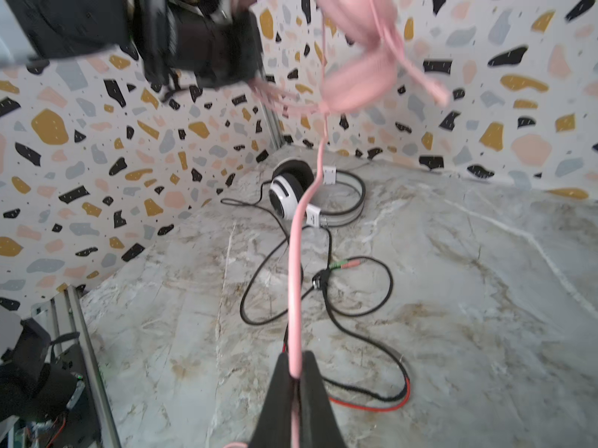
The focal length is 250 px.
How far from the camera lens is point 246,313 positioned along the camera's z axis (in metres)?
0.437

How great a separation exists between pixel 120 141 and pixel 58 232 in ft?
0.801

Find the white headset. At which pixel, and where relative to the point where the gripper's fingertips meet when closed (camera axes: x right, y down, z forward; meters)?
[289, 194], offset (-0.019, -0.107, 0.422)

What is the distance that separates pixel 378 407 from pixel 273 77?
2.704 feet

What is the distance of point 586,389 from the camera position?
0.267 meters

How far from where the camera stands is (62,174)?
55.9cm

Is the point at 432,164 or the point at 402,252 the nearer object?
the point at 402,252

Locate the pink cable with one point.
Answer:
[295,252]

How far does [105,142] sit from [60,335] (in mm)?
407

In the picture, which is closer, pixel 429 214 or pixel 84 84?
pixel 429 214

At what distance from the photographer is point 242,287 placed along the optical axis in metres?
0.478

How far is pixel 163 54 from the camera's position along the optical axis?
23.7cm

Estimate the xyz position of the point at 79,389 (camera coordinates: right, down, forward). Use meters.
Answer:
(-0.347, 0.245, 0.394)

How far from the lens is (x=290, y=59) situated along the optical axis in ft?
2.308

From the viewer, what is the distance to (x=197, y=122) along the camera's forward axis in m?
0.732

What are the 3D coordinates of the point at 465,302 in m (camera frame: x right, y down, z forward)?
(0.236, 0.103, 0.358)

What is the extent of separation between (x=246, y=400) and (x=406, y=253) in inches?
12.92

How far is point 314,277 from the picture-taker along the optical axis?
17.23 inches

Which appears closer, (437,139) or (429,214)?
(429,214)
